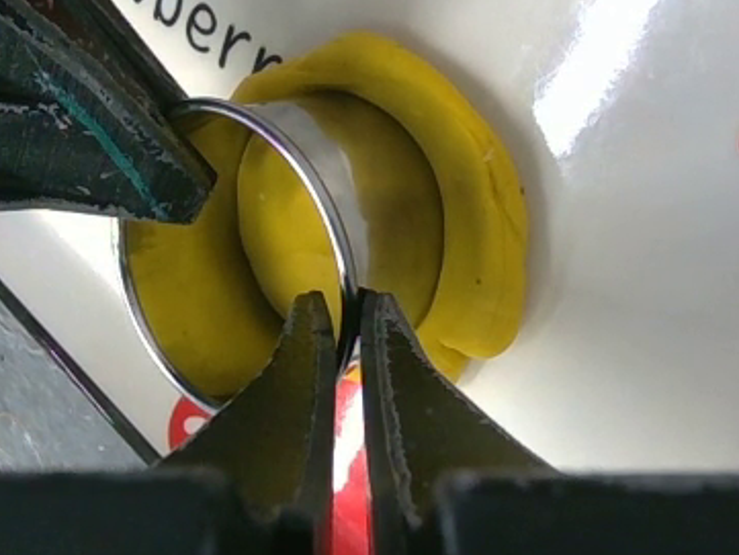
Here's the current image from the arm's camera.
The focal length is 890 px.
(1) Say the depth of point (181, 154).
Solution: 15.7 cm
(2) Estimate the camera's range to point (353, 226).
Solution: 14.3 cm
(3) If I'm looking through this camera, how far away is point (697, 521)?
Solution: 3.4 cm
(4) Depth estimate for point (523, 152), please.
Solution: 15.2 cm
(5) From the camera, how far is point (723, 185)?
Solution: 13.3 cm
